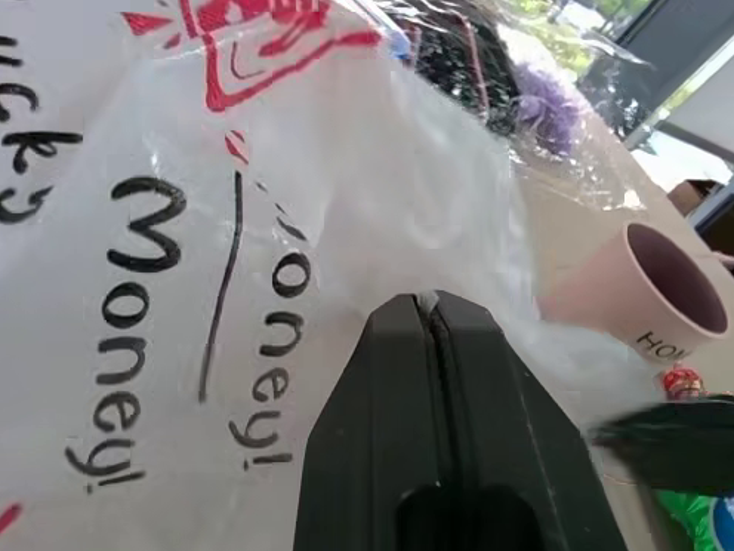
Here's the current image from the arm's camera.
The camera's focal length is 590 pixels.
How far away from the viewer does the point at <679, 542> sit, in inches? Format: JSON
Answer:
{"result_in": 12.8}
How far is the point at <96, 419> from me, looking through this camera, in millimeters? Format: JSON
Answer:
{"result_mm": 92}
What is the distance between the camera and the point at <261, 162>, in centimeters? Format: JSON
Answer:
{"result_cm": 9.4}
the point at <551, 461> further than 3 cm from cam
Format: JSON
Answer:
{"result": true}
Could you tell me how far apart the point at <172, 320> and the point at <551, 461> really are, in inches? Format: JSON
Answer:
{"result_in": 2.3}
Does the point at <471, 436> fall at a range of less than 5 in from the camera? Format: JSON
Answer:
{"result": true}
